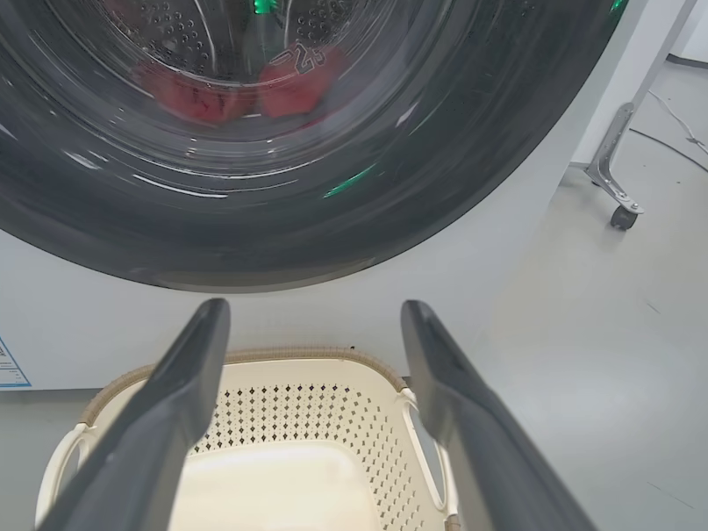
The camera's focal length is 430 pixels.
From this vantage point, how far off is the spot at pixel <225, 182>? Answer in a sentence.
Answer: It's about 33.8 cm away.
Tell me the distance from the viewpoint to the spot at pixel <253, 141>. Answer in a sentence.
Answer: The camera is 33.8 cm from the spot at pixel <253, 141>.
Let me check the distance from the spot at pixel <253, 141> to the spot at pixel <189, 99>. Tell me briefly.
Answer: Approximately 5.8 cm.
